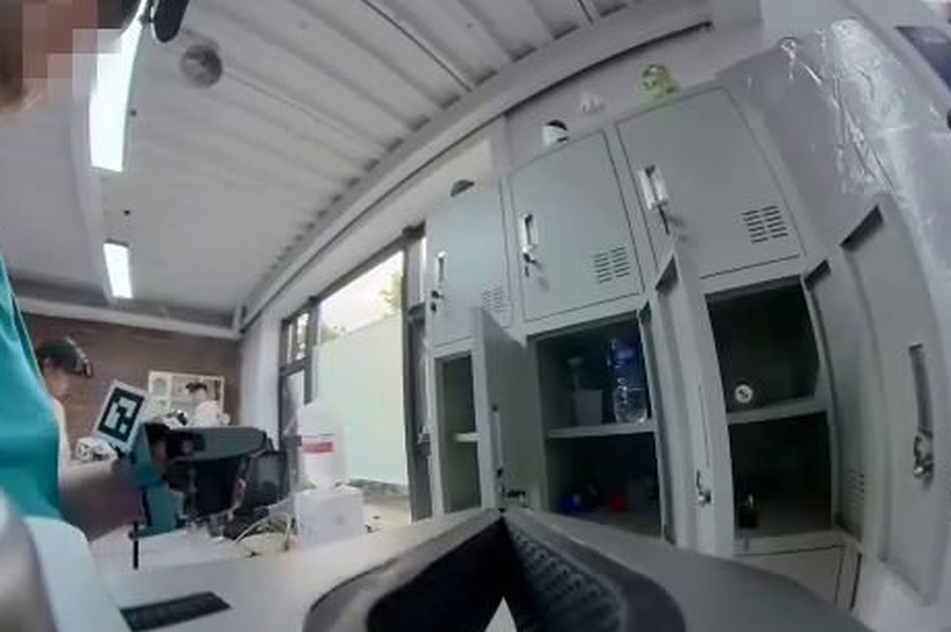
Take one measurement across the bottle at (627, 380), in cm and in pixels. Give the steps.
True size ≈ 17.7 cm
Edge pixels: (624, 338), (630, 423)
Apparent size = √((630 − 624)² + (423 − 338)²) = 85 px
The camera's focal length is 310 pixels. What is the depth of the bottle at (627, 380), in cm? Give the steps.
Distance from the camera = focal length × true size ÷ apparent size = 310 × 17.7 ÷ 85 = 64.6 cm
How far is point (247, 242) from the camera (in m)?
2.418
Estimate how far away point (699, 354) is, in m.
0.284
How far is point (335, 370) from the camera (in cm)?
275.4
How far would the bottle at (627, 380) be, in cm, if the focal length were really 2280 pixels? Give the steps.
Distance from the camera = focal length × true size ÷ apparent size = 2280 × 17.7 ÷ 85 = 474.8 cm
